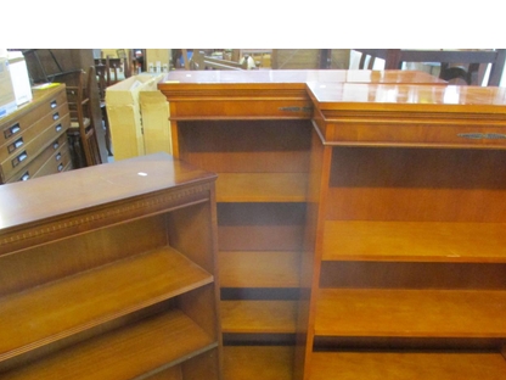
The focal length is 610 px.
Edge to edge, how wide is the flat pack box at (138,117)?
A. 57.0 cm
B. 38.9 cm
B

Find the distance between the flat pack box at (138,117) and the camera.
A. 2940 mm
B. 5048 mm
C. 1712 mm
A

